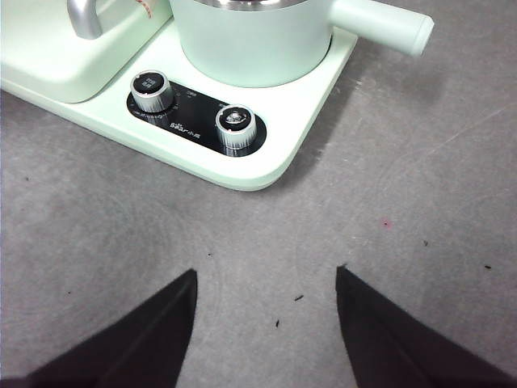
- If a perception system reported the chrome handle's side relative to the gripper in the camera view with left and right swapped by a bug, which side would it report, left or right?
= right
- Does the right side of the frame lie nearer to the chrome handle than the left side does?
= no
